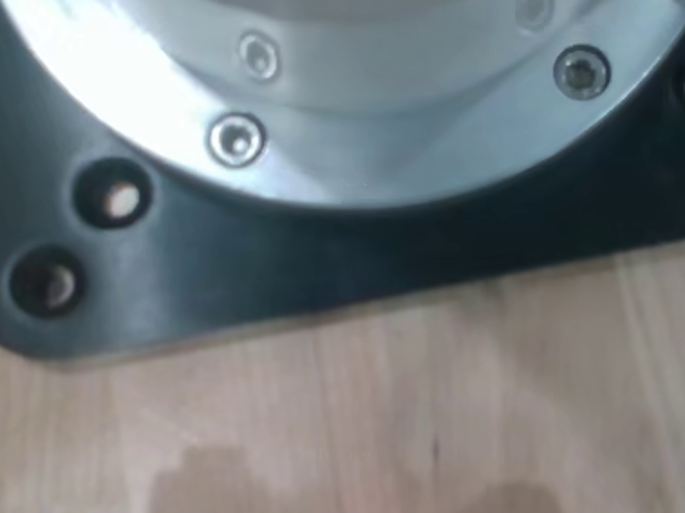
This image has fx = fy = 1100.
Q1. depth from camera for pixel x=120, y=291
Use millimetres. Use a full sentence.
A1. The camera sees pixel x=120, y=291 at a depth of 177 mm.

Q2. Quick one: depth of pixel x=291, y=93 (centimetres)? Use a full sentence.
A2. The distance between the lens and pixel x=291, y=93 is 16.2 cm.

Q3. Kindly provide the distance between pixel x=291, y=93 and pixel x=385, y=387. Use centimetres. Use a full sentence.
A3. Pixel x=291, y=93 and pixel x=385, y=387 sit about 4.9 cm from each other.

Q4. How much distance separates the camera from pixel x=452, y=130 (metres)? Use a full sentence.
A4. The z-distance from the camera to pixel x=452, y=130 is 0.164 m.

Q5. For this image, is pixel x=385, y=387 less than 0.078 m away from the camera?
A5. No.

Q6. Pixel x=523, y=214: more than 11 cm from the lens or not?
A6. Yes.

